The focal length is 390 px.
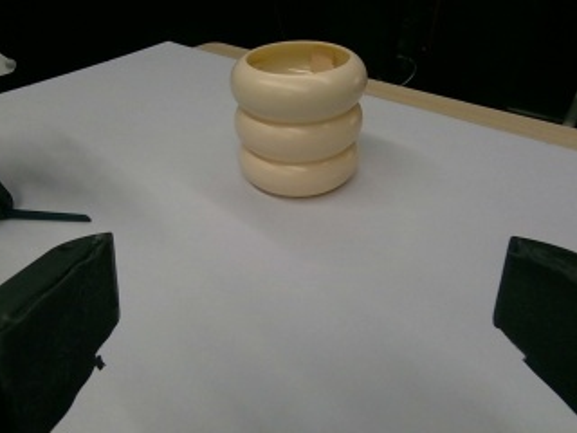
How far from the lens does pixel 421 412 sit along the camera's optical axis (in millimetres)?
190

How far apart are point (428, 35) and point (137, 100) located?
1624 millimetres

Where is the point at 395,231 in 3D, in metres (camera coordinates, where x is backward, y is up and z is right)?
(-0.289, -0.011, 0.077)

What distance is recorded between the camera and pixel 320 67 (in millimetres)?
333

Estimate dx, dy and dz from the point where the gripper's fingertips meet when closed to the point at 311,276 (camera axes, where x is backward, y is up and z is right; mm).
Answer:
(-145, -33, 12)

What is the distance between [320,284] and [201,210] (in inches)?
4.68

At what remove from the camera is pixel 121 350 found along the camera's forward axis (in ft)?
0.707

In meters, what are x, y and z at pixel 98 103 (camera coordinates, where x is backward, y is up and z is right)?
(-0.483, 0.143, -0.241)

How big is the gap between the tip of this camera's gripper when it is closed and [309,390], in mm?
118

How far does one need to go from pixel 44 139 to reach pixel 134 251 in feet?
0.766

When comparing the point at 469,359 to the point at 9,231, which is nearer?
the point at 469,359

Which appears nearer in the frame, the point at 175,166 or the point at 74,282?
the point at 74,282

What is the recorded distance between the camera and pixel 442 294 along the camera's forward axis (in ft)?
0.802

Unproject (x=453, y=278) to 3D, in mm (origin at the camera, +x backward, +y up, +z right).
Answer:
(-255, -40, 104)

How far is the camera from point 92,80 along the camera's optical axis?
548 millimetres

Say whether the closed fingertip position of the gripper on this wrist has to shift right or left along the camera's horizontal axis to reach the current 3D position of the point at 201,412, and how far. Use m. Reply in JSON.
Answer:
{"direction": "left", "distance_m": 0.046}

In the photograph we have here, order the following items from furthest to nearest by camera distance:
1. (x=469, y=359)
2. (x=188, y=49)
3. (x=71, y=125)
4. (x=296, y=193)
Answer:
(x=188, y=49) → (x=71, y=125) → (x=296, y=193) → (x=469, y=359)

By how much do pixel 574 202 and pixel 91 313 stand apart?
1.167ft

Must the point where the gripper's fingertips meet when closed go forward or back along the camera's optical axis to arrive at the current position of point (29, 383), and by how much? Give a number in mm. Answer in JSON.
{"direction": "back", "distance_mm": 60}

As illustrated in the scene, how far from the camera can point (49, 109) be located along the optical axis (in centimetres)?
47.3

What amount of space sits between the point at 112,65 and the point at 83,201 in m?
0.365

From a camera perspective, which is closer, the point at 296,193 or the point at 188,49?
the point at 296,193

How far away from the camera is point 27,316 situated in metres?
0.051

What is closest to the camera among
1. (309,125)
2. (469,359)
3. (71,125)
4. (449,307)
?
(469,359)

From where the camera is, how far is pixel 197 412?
0.622 feet

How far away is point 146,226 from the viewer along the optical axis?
298mm

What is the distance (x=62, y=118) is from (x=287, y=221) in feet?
1.096
